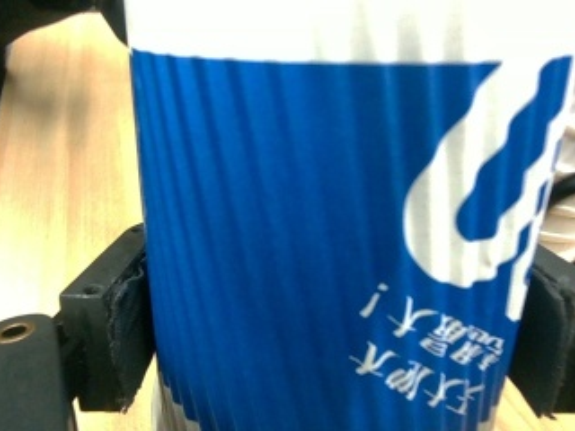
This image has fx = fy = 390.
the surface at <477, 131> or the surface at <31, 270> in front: The surface at <477, 131>
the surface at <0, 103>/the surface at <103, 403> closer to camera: The surface at <103, 403>
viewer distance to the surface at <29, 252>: 0.22 m
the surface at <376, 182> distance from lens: 0.04 m
